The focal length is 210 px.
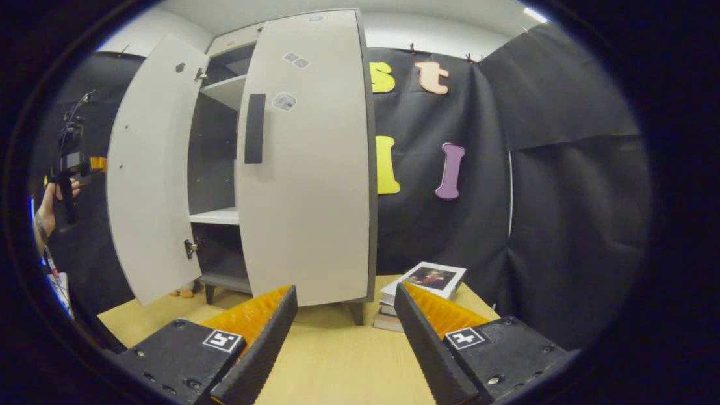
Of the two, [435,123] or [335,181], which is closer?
[335,181]

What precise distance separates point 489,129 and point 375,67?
70.7 centimetres

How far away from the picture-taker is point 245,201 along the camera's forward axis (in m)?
0.345

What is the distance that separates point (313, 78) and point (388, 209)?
0.681 metres

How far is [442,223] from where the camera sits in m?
0.929

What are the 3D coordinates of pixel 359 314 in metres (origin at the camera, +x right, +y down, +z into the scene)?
(0.005, 0.354, 0.503)

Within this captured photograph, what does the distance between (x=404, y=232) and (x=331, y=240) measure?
0.585 meters

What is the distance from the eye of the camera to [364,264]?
0.430m

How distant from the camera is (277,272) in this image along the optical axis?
1.229 feet

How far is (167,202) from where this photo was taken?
0.329m

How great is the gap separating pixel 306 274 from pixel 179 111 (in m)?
0.556

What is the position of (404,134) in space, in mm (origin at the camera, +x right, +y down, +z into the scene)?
(209, -353, 893)

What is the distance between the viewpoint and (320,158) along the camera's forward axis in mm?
387

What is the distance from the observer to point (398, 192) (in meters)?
0.909

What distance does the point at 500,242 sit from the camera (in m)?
0.910

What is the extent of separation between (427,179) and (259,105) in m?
0.781

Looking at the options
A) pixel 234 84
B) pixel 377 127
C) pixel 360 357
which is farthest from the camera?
pixel 377 127

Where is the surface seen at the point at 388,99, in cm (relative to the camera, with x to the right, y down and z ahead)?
(15.2, -56.8, 89.9)

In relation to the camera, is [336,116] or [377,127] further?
[377,127]

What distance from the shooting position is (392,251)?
0.931 metres

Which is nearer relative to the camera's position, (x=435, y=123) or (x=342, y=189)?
(x=342, y=189)

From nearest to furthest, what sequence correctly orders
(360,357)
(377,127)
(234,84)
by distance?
(360,357)
(234,84)
(377,127)

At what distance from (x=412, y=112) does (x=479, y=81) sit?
0.567 m
